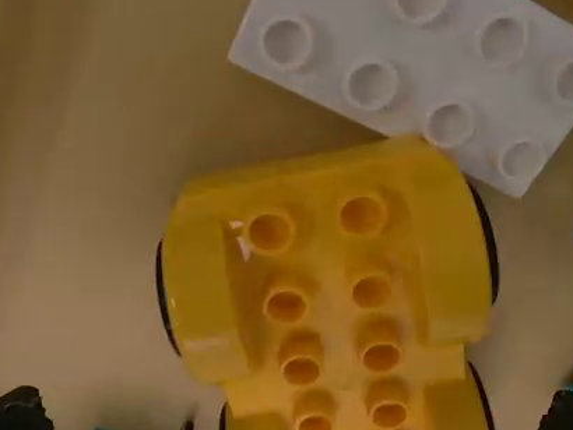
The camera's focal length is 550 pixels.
Would driving the gripper straight ahead miss the yellow block located at column 327, row 277 by a margin greater than 5 cm? Reply YES or NO.
NO
Determine whether the gripper lies to the right or left of the white block located at column 368, row 21 in image coordinates.
left
To bring the white block located at column 368, row 21 over to the yellow block located at column 327, row 277, does the robot need to move it down or up in the image?
down
Is it true that advancing the gripper 0.7 cm would make its fingertips overshoot the yellow block located at column 327, row 277? Reply YES or NO.
NO
